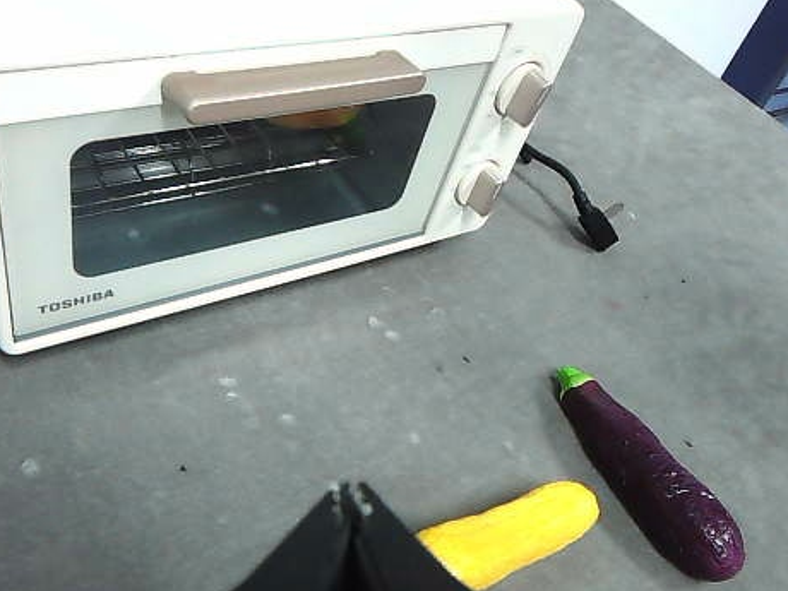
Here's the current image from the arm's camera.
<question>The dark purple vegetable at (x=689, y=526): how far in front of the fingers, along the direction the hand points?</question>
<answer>Something like 11.2 inches.</answer>
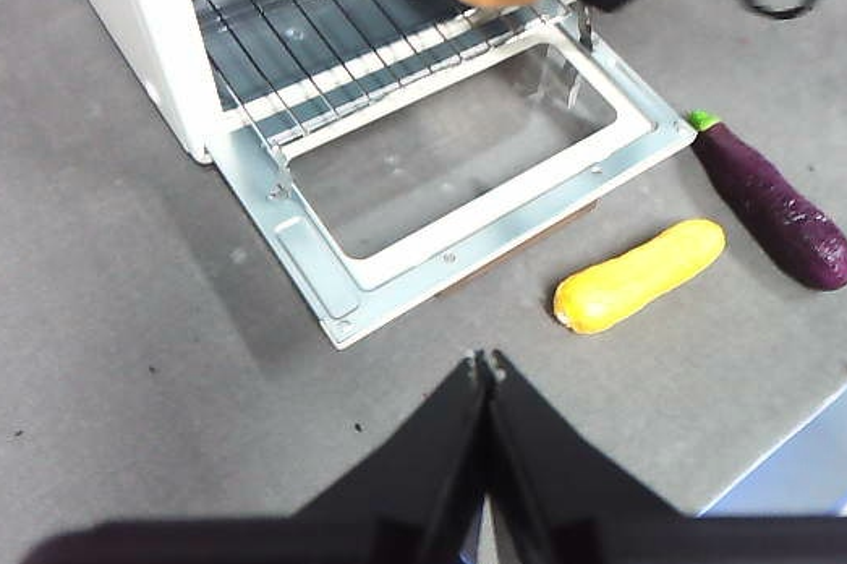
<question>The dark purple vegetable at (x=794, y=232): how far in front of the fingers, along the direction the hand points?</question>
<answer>Something like 14.1 inches.</answer>
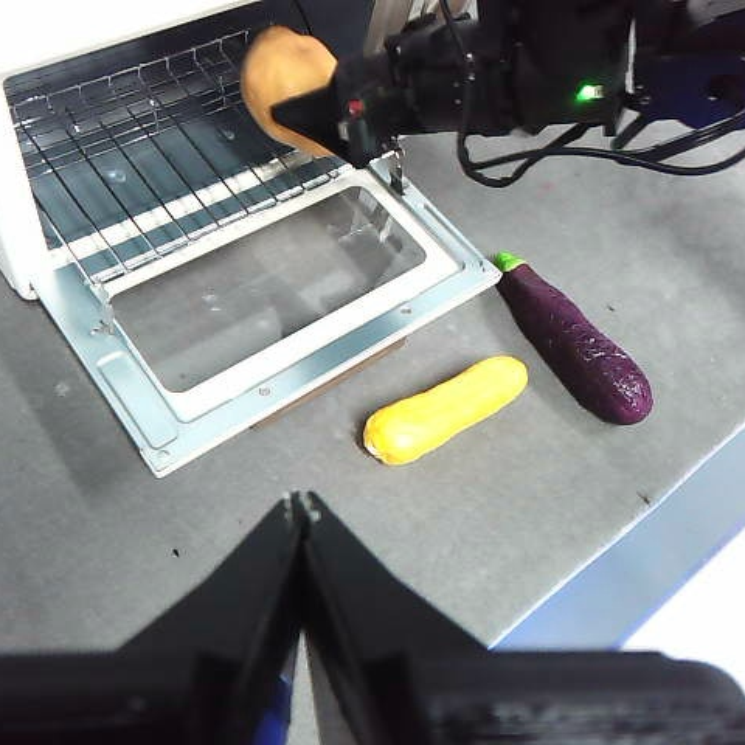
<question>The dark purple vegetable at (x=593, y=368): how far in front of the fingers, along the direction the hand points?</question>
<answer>Something like 14.3 inches.</answer>
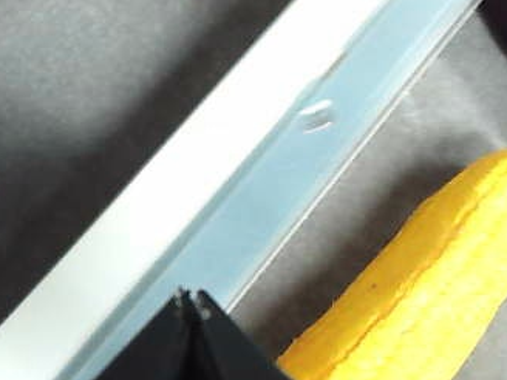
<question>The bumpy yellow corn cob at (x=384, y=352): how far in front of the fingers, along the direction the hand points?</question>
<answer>Something like 2.6 inches.</answer>
